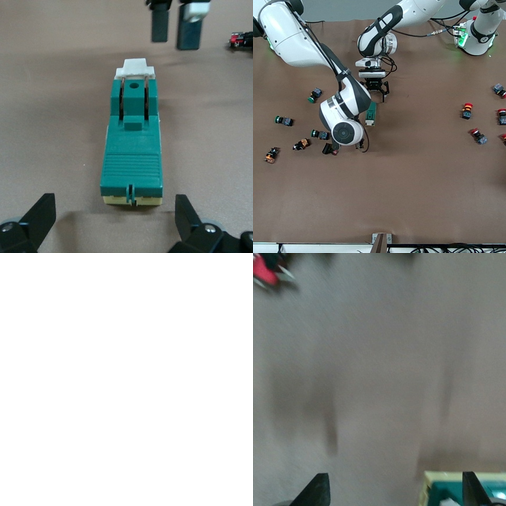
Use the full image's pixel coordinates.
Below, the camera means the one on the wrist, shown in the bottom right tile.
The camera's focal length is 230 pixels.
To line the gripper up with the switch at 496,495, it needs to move 8.9 cm to the right.
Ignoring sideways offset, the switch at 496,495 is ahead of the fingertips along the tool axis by 3.5 cm.
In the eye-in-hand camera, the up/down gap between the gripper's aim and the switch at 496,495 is 3.7 cm down.
